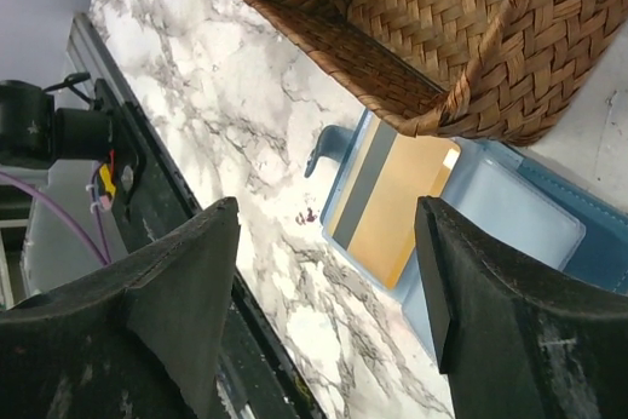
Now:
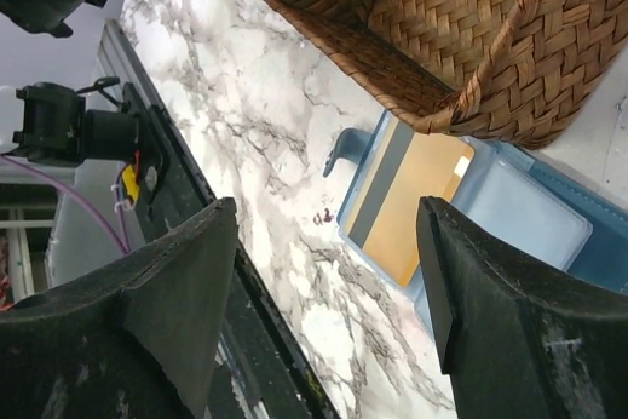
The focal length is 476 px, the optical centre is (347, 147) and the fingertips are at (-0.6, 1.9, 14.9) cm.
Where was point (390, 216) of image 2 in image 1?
[374, 216]
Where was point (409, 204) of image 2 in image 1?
[395, 204]
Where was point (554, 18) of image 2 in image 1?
[545, 12]
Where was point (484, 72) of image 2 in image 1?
[473, 71]
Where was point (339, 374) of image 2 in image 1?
[327, 377]
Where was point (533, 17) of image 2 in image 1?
[523, 12]
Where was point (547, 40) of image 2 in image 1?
[537, 35]
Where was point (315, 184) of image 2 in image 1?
[296, 183]
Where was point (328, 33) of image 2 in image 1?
[306, 28]
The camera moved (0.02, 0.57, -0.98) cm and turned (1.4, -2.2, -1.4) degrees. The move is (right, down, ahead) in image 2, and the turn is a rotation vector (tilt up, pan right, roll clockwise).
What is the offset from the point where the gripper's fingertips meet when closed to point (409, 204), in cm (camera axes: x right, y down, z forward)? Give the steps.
In image 1: (395, 204)
Lens distortion: small
Without the rotation = (395, 204) rotated by (-1.4, 2.2, 1.4) degrees = (412, 218)
Disparity in y = 218 - 204 = 14 px
Pixels from centre = 218 - 147 = 71 px
Depth = (focal length * move down - pixels from centre * move ahead) / disparity = (476 * 0.57 - 71 * (-0.98)) / 14 = (271.32 - (-69.58)) / 14 = 340.9 / 14 = 24.3 cm
Right of the camera = (x - centre x) * depth / focal length = (409 - 347) * 24.3 / 476 = 3.2 cm
Down from the camera = (y - centre y) * depth / focal length = (204 - 147) * 24.3 / 476 = 2.9 cm
Offset = (right, down, depth) - fingertips = (3.2, 2.9, 24.3) - (-0.6, 1.9, 14.9) = (3.8, 1.0, 9.4) cm
Between the fingers? no
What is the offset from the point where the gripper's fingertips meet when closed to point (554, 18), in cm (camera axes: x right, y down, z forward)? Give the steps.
In image 1: (545, 12)
Lens distortion: small
Without the rotation = (545, 12) rotated by (-1.4, 2.2, 1.4) degrees = (569, 27)
Disparity in x = 569 - 554 = 15 px
Pixels from centre = 569 - 347 = 222 px
Depth = (focal length * move right - pixels from centre * move ahead) / disparity = (476 * 0.02 - 222 * (-0.98)) / 15 = (9.52 - (-217.56)) / 15 = 227.08 / 15 = 15.1 cm
Right of the camera = (x - centre x) * depth / focal length = (554 - 347) * 15.1 / 476 = 6.6 cm
Down from the camera = (y - centre y) * depth / focal length = (18 - 147) * 15.1 / 476 = -4.1 cm
Offset = (right, down, depth) - fingertips = (6.6, -4.1, 15.1) - (-0.6, 1.9, 14.9) = (7.2, -6.0, 0.2) cm
Between the fingers? no
